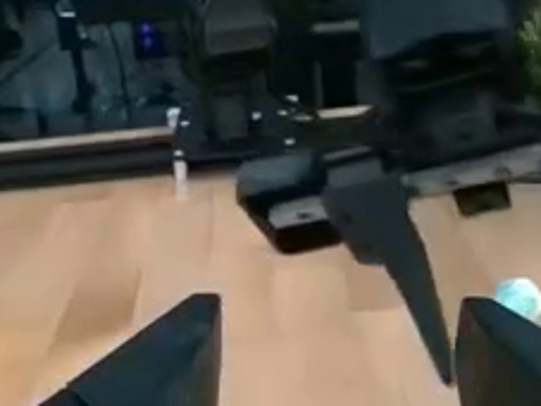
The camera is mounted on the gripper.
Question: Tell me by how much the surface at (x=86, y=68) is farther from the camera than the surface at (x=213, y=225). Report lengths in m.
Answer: About 2.5 meters.

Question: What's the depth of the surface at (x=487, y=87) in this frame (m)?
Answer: About 0.3 meters.

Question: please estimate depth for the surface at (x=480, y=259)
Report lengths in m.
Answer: About 0.6 meters.

